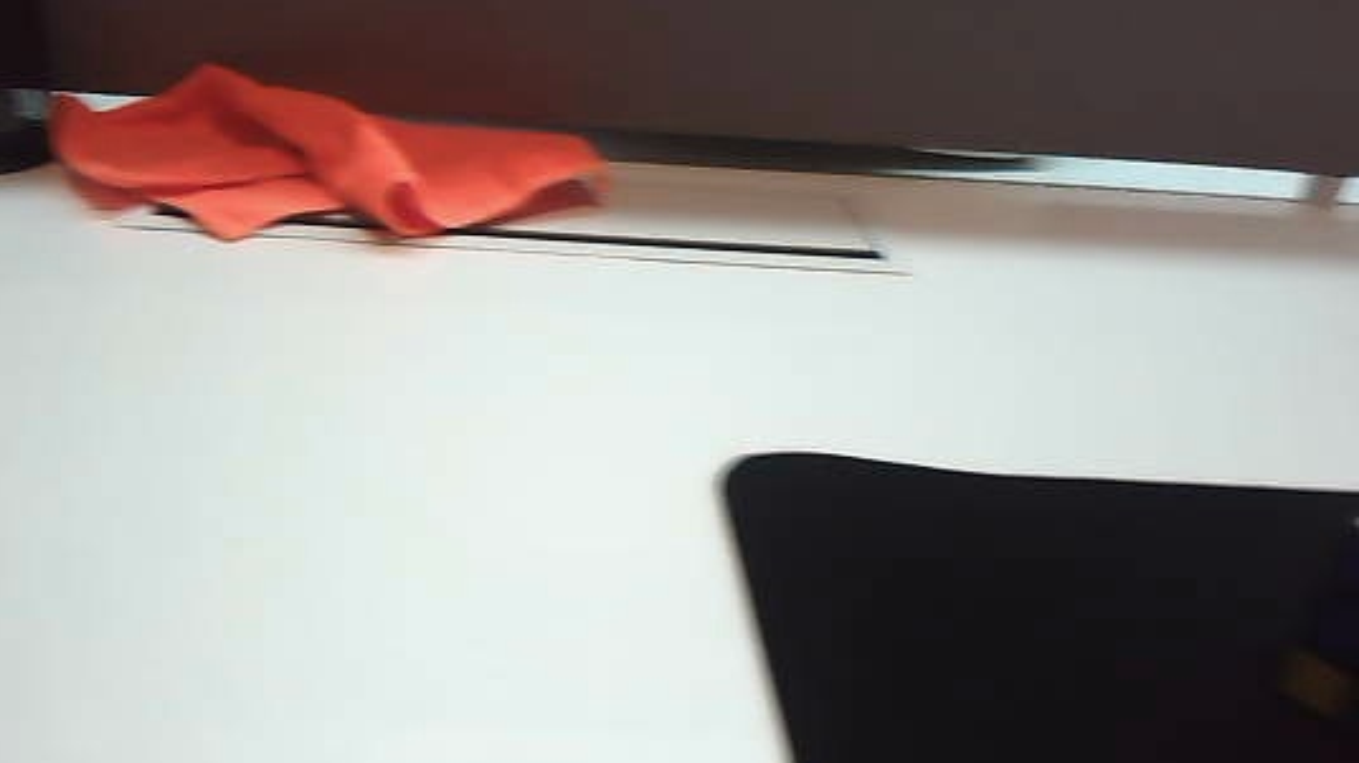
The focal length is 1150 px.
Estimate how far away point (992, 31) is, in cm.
65.7
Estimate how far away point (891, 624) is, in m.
0.342
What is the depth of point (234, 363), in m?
0.457
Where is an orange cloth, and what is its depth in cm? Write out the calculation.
Location: (239, 153)
Opposite edges: (50, 119), (516, 210)
Size in the image = sqrt((516 - 50)^2 + (210 - 119)^2) = 475 px
Real size: about 25.5 cm
Distance = focal length * real size / size in the image = 1150 * 25.5 / 475 = 61.7 cm
